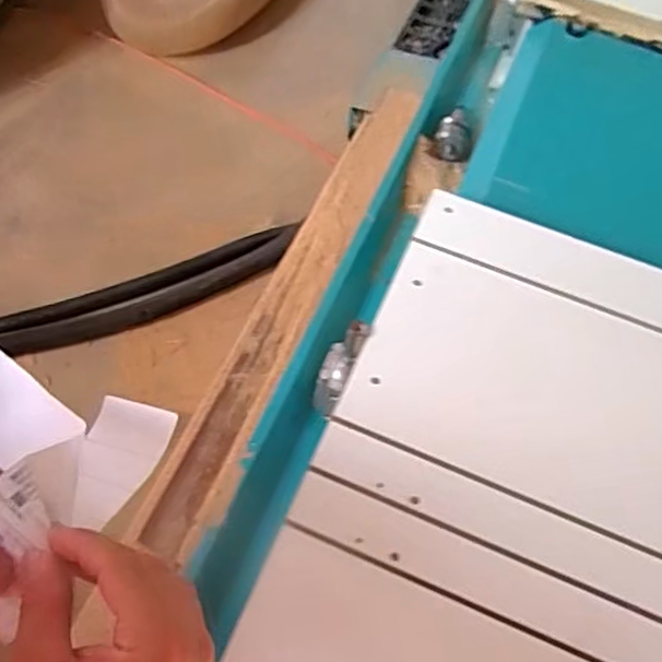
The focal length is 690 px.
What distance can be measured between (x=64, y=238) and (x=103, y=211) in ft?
0.417

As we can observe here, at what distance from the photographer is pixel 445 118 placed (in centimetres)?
105.4

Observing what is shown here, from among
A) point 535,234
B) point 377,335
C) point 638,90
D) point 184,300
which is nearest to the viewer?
point 377,335

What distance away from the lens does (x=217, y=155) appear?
6.392ft

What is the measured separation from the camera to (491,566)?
574 millimetres

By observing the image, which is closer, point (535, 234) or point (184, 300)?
point (535, 234)

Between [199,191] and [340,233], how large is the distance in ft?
2.348

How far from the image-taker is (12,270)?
67.38 inches

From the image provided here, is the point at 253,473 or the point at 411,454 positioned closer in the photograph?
the point at 411,454

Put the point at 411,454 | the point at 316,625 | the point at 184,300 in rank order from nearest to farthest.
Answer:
the point at 316,625
the point at 411,454
the point at 184,300

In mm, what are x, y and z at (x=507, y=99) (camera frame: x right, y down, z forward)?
(261, -345, 1101)

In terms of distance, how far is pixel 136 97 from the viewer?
199.8 centimetres

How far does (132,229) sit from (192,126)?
378mm

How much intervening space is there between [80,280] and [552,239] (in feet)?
4.200

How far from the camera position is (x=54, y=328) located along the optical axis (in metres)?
1.573

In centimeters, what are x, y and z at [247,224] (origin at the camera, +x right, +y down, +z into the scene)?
(-22.7, -27.5, 182.4)

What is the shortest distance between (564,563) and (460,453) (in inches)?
4.85

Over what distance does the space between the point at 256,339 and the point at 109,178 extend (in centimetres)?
96.1

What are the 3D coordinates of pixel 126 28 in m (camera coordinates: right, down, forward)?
(-0.624, -0.901, 2.095)

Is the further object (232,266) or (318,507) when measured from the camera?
(232,266)

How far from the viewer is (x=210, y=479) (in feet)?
3.366

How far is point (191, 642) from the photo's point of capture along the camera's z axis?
286 mm

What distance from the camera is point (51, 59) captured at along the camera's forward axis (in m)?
2.070
